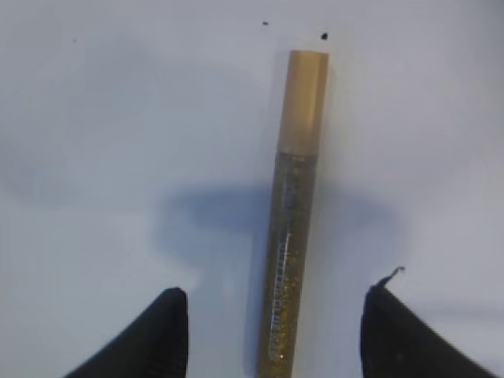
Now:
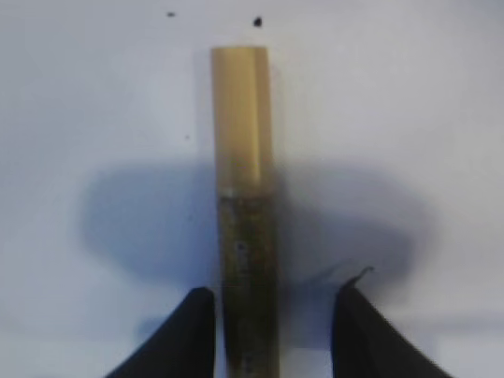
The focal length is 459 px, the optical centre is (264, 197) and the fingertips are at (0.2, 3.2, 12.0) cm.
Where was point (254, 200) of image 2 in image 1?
[303, 157]
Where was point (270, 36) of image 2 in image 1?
[332, 47]
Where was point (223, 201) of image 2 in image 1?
[282, 155]
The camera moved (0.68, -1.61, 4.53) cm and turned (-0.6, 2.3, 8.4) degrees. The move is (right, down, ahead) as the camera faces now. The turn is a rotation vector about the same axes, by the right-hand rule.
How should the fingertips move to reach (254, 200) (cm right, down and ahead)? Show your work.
Match in image 1: (303, 157)
Lens distortion: small
Corrected for the turn = (303, 157) rotated by (0.6, -2.3, -8.4) degrees = (278, 148)
Disparity in y = 148 - 200 = -52 px
Pixels from centre = 148 - 197 = -49 px
Depth = (focal length · move down - pixels from centre · move ahead) / disparity = (459 · (-1.61) - (-49) · 4.53) / (-52) = (-738.99 - (-221.97)) / (-52) = -517.02 / (-52) = 9.9 cm
Right of the camera = (x - centre x) · depth / focal length = (254 - 264) · 9.9 / 459 = -0.2 cm
Down from the camera = (y - centre y) · depth / focal length = (200 - 197) · 9.9 / 459 = 0.1 cm
From the fingertips = (right, down, depth) - fingertips = (-0.2, 0.1, 9.9) - (0.2, 3.2, 12.0) = (-0.4, -3.1, -2.1) cm
Would the fingertips close on that exact spot? no
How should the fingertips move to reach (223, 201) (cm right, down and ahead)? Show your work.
Match in image 1: (282, 155)
Lens distortion: small
Corrected for the turn = (282, 155) rotated by (0.6, -2.3, -8.4) degrees = (257, 149)
Disparity in y = 149 - 201 = -52 px
Pixels from centre = 149 - 197 = -48 px
Depth = (focal length · move down - pixels from centre · move ahead) / disparity = (459 · (-1.61) - (-48) · 4.53) / (-52) = (-738.99 - (-217.44)) / (-52) = -521.55 / (-52) = 10.0 cm
Right of the camera = (x - centre x) · depth / focal length = (223 - 264) · 10.0 / 459 = -0.9 cm
Down from the camera = (y - centre y) · depth / focal length = (201 - 197) · 10.0 / 459 = 0.1 cm
From the fingertips = (right, down, depth) - fingertips = (-0.9, 0.1, 10.0) - (0.2, 3.2, 12.0) = (-1.1, -3.1, -2.0) cm
Would the fingertips close on that exact spot? no
